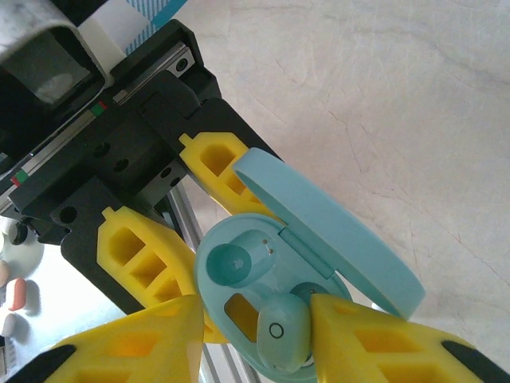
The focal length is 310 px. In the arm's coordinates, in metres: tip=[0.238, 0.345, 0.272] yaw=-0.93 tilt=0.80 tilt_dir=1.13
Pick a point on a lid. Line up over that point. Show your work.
Lid: at (344, 243)
Spot straight below the gripper: (267, 307)
Error right in the image: about 0.030 m
Error up in the image: about 0.018 m
Image right, in the arm's axes = (cos(yaw), sin(yaw)) = (cos(-0.93), sin(-0.93)) = (0.598, -0.802)
Image up, in the arm's axes = (-sin(yaw), cos(yaw)) = (0.802, 0.598)
Move = error right * image right + error up * image up = 0.030 * (0.598, -0.802) + 0.018 * (0.802, 0.598) = (0.032, -0.013) m
Target = tip + move = (0.238, 0.345) + (0.032, -0.013) = (0.270, 0.332) m
Length of the move = sqrt(0.032^2 + (-0.013)^2) = 0.035 m
Already lined up (within 0.02 m)? 0.035 >= 0.02, so no
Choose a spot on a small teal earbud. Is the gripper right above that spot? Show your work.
Small teal earbud: at (284, 326)
Spot straight below the gripper: (267, 307)
Error right in the image: about 0.011 m
Error up in the image: about -0.002 m
Image right, in the arm's axes = (cos(yaw), sin(yaw)) = (cos(-0.93), sin(-0.93)) = (0.598, -0.802)
Image up, in the arm's axes = (-sin(yaw), cos(yaw)) = (0.802, 0.598)
Move = error right * image right + error up * image up = 0.011 * (0.598, -0.802) + (-0.002) * (0.802, 0.598) = (0.005, -0.010) m
Target = tip + move = (0.238, 0.345) + (0.005, -0.010) = (0.243, 0.335) m
Length of the move = sqrt(0.005^2 + (-0.010)^2) = 0.011 m
Lined up (within 0.02 m)? 0.011 < 0.02, so yes
